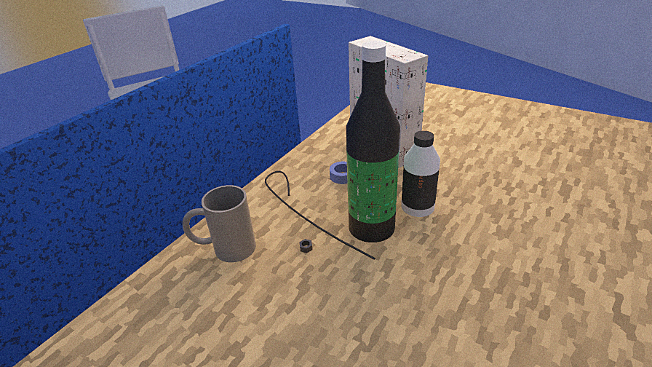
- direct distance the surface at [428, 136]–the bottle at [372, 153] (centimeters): 13
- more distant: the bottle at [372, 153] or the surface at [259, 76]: surface at [259, 76]
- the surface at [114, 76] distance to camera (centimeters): 246
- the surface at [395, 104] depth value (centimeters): 79
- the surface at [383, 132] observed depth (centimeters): 58
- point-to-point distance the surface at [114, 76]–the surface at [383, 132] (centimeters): 233
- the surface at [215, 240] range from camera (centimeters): 65
